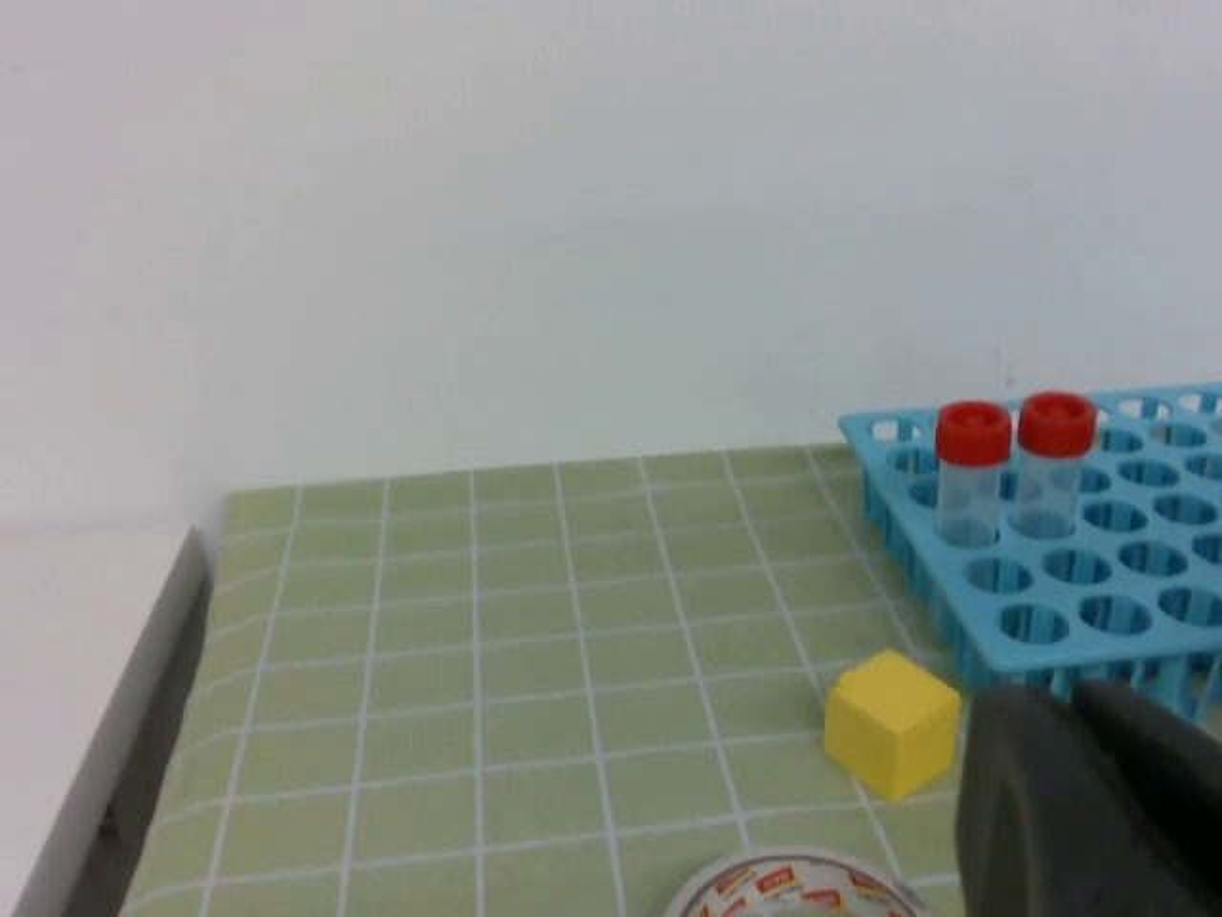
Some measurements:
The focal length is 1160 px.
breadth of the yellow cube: 0.056 metres
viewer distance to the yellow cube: 0.435 metres
